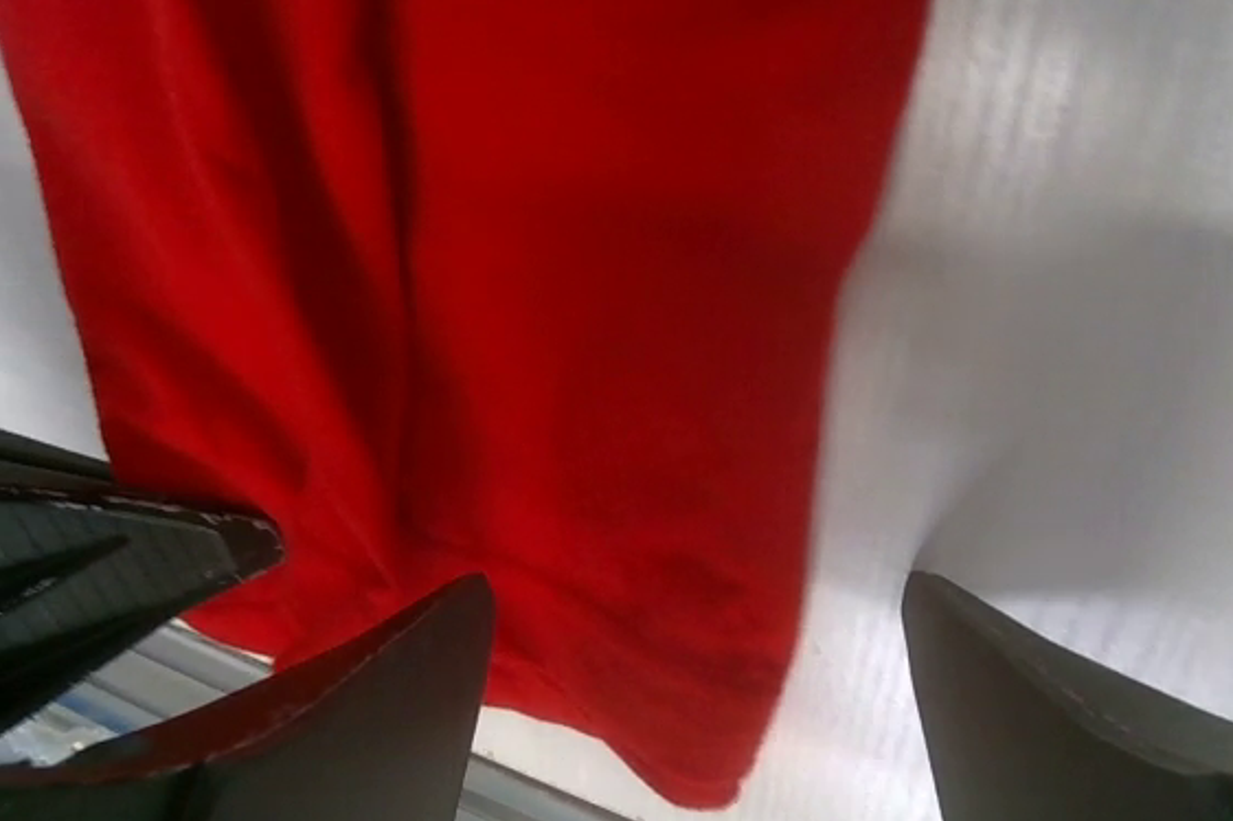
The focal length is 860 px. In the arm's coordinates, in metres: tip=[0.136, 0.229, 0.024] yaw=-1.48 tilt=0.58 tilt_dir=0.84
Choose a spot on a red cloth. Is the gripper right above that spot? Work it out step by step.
Red cloth: at (457, 249)
Going straight down, the gripper lands at: (715, 566)
Error right in the image: about -0.045 m
Error up in the image: about 0.054 m
Image right, in the arm's axes = (cos(yaw), sin(yaw)) = (cos(-1.48), sin(-1.48)) = (0.091, -0.996)
Image up, in the arm's axes = (-sin(yaw), cos(yaw)) = (0.996, 0.091)
Move = error right * image right + error up * image up = -0.045 * (0.091, -0.996) + 0.054 * (0.996, 0.091) = (0.050, 0.050) m
Goal = tip + move = (0.136, 0.229) + (0.050, 0.050) = (0.186, 0.279) m
Length of the move = sqrt(0.050^2 + 0.050^2) = 0.071 m
Lined up (within 0.02 m)? 0.071 >= 0.02, so no
